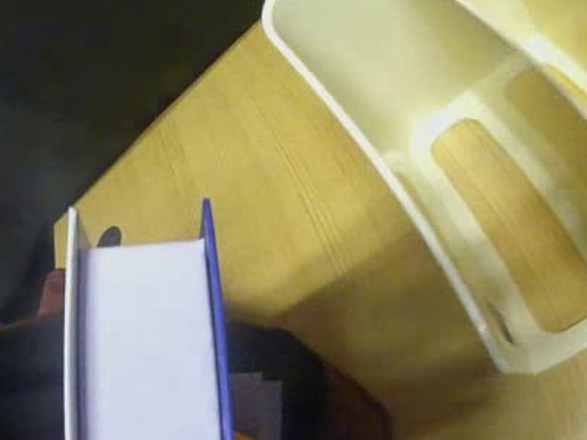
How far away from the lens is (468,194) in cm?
32.4

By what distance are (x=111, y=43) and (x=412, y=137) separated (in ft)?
1.088

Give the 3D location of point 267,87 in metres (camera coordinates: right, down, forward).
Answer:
(-0.022, -0.164, 0.501)

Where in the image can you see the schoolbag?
(355, 431)

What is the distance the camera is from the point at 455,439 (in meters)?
0.277

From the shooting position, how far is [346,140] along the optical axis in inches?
16.33

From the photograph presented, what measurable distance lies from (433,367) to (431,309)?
0.044m

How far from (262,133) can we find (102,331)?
0.404 m

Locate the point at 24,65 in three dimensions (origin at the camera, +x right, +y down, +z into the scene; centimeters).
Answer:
(-27.4, -19.5, 41.8)

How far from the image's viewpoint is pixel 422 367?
1.013 ft

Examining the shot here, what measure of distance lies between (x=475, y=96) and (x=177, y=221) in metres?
0.350

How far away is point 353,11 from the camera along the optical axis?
257mm

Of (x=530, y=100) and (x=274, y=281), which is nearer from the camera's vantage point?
(x=530, y=100)

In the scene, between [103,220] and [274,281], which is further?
[103,220]

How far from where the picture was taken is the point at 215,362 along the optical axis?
105 mm

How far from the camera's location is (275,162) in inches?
18.06

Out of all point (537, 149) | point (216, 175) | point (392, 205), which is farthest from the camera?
point (216, 175)

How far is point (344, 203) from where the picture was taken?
39.6 centimetres
